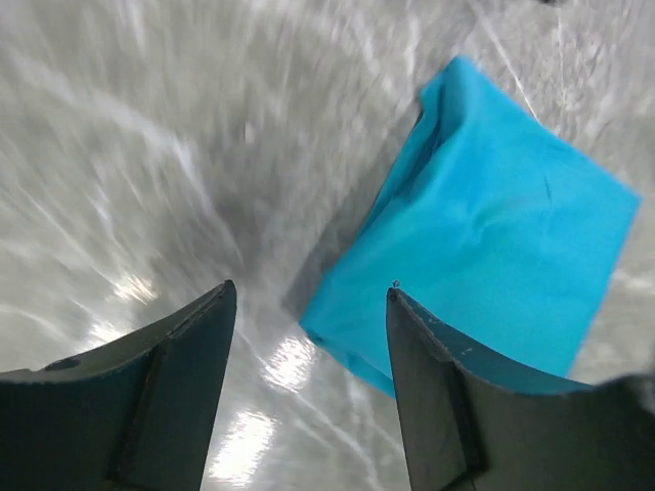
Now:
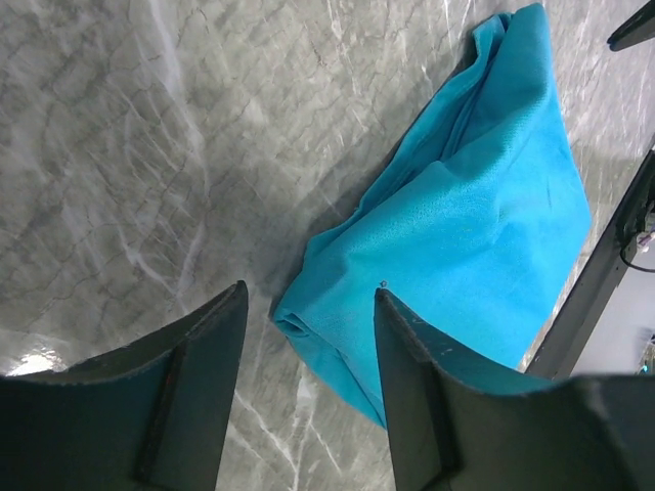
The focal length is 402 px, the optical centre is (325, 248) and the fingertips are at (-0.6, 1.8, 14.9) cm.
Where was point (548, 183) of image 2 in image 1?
[545, 178]
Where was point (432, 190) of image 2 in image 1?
[387, 221]
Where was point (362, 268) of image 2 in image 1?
[353, 288]
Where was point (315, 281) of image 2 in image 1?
[318, 304]
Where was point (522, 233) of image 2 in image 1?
[514, 230]
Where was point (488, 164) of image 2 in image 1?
[423, 189]
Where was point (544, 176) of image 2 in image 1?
[539, 173]
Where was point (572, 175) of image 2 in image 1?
[580, 162]
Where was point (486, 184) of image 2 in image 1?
[426, 204]
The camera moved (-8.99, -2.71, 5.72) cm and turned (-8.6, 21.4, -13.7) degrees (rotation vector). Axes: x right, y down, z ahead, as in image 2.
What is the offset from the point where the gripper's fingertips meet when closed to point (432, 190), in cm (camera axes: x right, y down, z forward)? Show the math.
Match in image 1: (387, 221)
Lens distortion: small
Without the rotation = (387, 221) rotated by (8.6, -21.4, 13.7) degrees = (248, 156)
Disparity in x = 248 - 432 = -184 px
Pixels from centre = 248 - 325 = -77 px
Depth = (focal length × move right - pixels from centre × move ahead) / disparity = (402 × (-8.99) - (-77) × 5.72) / (-184) = (-3613.98 - (-440.44)) / (-184) = -3173.54 / (-184) = 17.2 cm
Right of the camera = (x - centre x) × depth / focal length = (432 - 325) × 17.2 / 402 = 4.6 cm
Down from the camera = (y - centre y) × depth / focal length = (190 - 248) × 17.2 / 402 = -2.5 cm
Offset = (right, down, depth) - fingertips = (4.6, -2.5, 17.2) - (-0.6, 1.8, 14.9) = (5.2, -4.3, 2.3) cm
Between the fingers? no
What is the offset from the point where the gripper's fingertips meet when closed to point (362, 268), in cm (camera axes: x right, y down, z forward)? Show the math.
Match in image 1: (353, 288)
Lens distortion: small
Without the rotation = (353, 288) rotated by (8.6, -21.4, 13.7) degrees = (197, 215)
Disparity in x = 197 - 362 = -165 px
Pixels from centre = 197 - 325 = -128 px
Depth = (focal length × move right - pixels from centre × move ahead) / disparity = (402 × (-8.99) - (-128) × 5.72) / (-165) = (-3613.98 - (-732.16)) / (-165) = -2881.82 / (-165) = 17.5 cm
Right of the camera = (x - centre x) × depth / focal length = (362 - 325) × 17.5 / 402 = 1.6 cm
Down from the camera = (y - centre y) × depth / focal length = (268 - 248) × 17.5 / 402 = 0.9 cm
Offset = (right, down, depth) - fingertips = (1.6, 0.9, 17.5) - (-0.6, 1.8, 14.9) = (2.2, -0.9, 2.6) cm
Between the fingers? no
